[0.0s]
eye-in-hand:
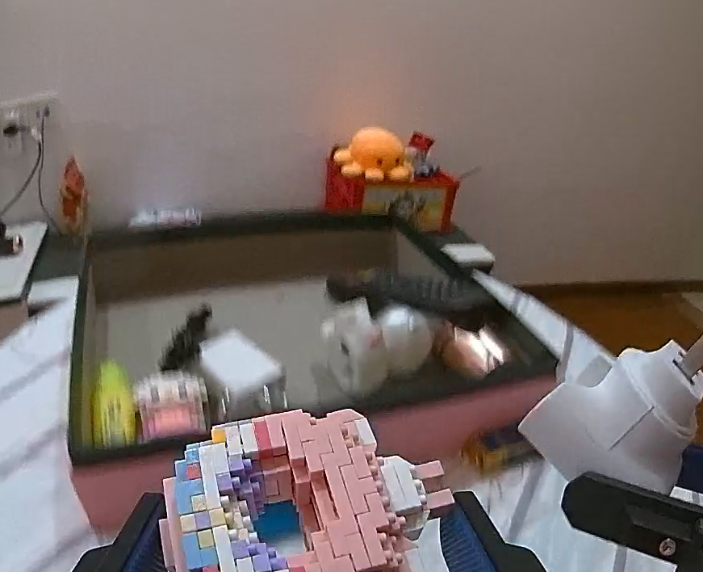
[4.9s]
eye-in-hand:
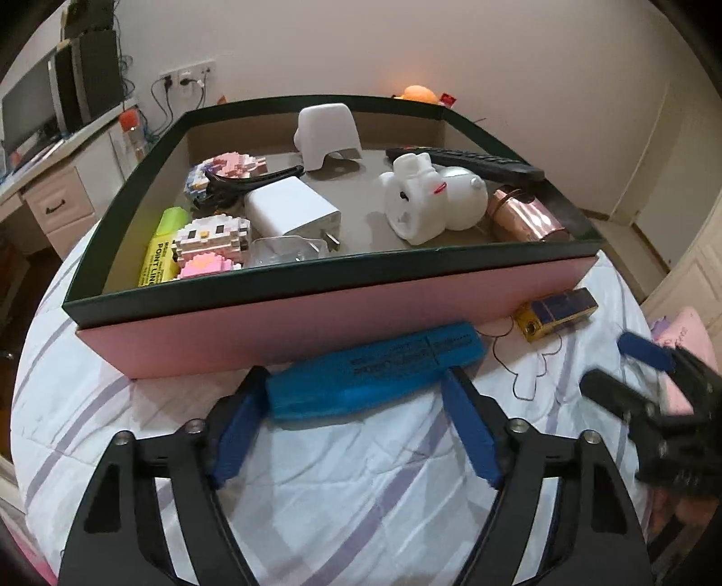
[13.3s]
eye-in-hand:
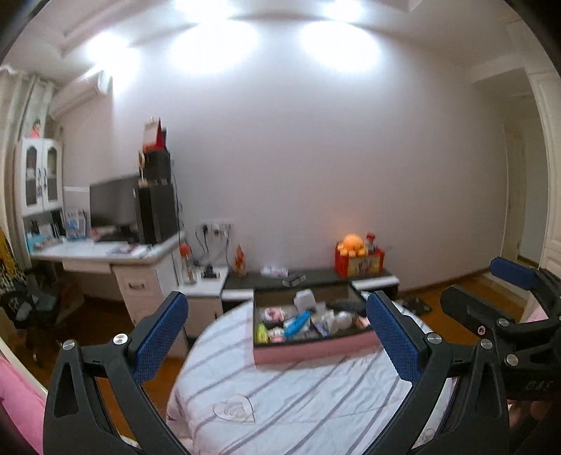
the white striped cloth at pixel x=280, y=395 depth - 28.8 cm.
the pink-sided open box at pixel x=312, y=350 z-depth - 37.1 cm.
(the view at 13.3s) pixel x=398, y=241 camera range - 160.8 cm.
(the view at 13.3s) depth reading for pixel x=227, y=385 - 30.8 cm.
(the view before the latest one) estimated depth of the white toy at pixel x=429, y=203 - 14.1 cm.
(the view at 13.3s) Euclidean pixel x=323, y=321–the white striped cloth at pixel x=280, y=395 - 20.2 cm.
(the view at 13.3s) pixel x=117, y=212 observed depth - 125.8 cm.
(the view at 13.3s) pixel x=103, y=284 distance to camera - 157.4 cm.
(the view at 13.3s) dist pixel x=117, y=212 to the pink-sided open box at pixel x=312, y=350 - 154.5 cm.
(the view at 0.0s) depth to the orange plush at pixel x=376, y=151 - 124.6 cm.
